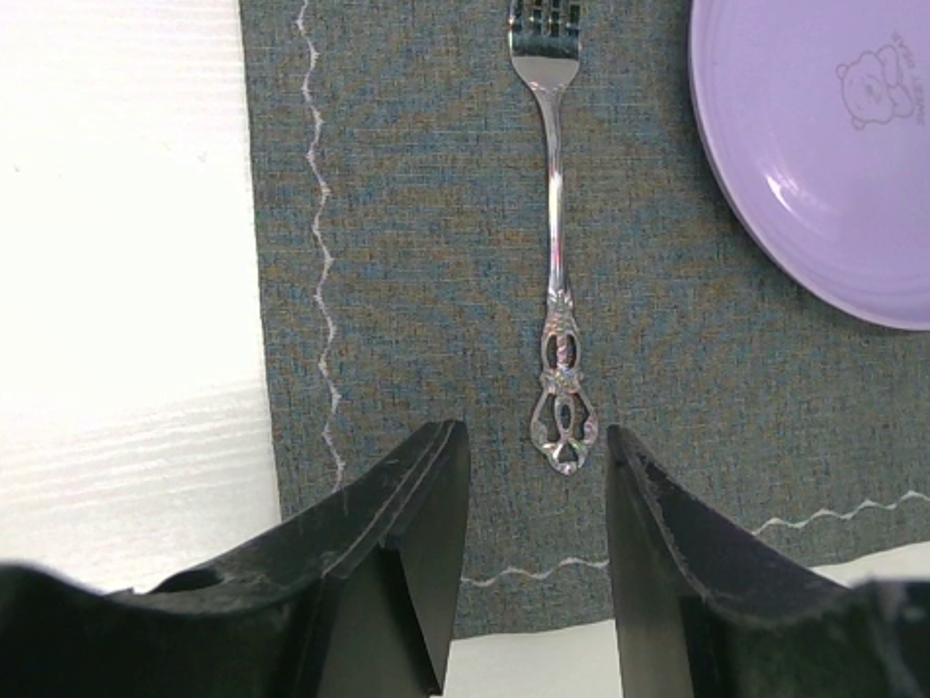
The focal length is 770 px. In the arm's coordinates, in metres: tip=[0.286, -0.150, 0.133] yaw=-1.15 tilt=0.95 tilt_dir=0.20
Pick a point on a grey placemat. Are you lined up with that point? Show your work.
Grey placemat: pixel (399, 176)
Spot straight below the gripper: (442, 404)
Gap right in the picture ≈ -0.016 m
Gap up in the picture ≈ 0.079 m
Picture right, in the arm's axes = (cos(yaw), sin(yaw)) = (cos(-1.15), sin(-1.15)) = (0.408, -0.913)
Picture up, in the arm's axes = (-sin(yaw), cos(yaw)) = (0.913, 0.408)
Move = gap right × picture right + gap up × picture up = -0.016 × (0.408, -0.913) + 0.079 × (0.913, 0.408) = (0.066, 0.047) m
Target = tip + move = (0.286, -0.150) + (0.066, 0.047) = (0.352, -0.103) m
Distance to move = √(0.066² + 0.047²) = 0.081 m
Lined up (within 0.02 m)? 0.081 ≥ 0.02, so no
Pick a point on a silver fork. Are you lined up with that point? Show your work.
Silver fork: pixel (542, 22)
Spot straight below the gripper: (442, 404)
Gap right in the picture ≈ 0.033 m
Gap up in the picture ≈ 0.137 m
Picture right, in the arm's axes = (cos(yaw), sin(yaw)) = (cos(-1.15), sin(-1.15)) = (0.408, -0.913)
Picture up, in the arm's axes = (-sin(yaw), cos(yaw)) = (0.913, 0.408)
Move = gap right × picture right + gap up × picture up = 0.033 × (0.408, -0.913) + 0.137 × (0.913, 0.408) = (0.139, 0.026) m
Target = tip + move = (0.286, -0.150) + (0.139, 0.026) = (0.425, -0.124) m
Distance to move = √(0.139² + 0.026²) = 0.141 m
Lined up (within 0.02 m)? 0.141 ≥ 0.02, so no
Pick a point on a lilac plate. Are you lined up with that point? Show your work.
Lilac plate: pixel (903, 90)
Spot straight below the gripper: (442, 404)
Gap right in the picture ≈ 0.190 m
Gap up in the picture ≈ 0.131 m
Picture right, in the arm's axes = (cos(yaw), sin(yaw)) = (cos(-1.15), sin(-1.15)) = (0.408, -0.913)
Picture up, in the arm's axes = (-sin(yaw), cos(yaw)) = (0.913, 0.408)
Move = gap right × picture right + gap up × picture up = 0.190 × (0.408, -0.913) + 0.131 × (0.913, 0.408) = (0.197, -0.120) m
Target = tip + move = (0.286, -0.150) + (0.197, -0.120) = (0.483, -0.270) m
Distance to move = √(0.197² + (-0.120)²) = 0.231 m
Lined up (within 0.02 m)? 0.231 ≥ 0.02, so no
